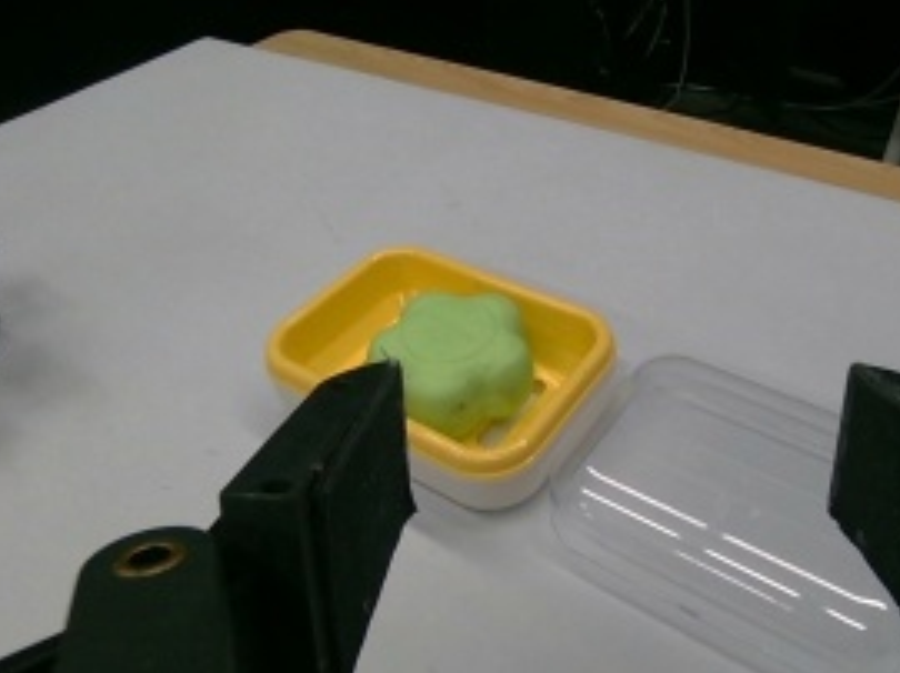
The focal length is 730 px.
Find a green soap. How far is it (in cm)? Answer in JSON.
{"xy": [455, 341], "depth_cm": 27.8}
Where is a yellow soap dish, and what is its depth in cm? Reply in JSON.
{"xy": [488, 468], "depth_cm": 25.2}
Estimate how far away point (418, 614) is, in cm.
24.9
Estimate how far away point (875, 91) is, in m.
1.877
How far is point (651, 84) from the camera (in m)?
1.996
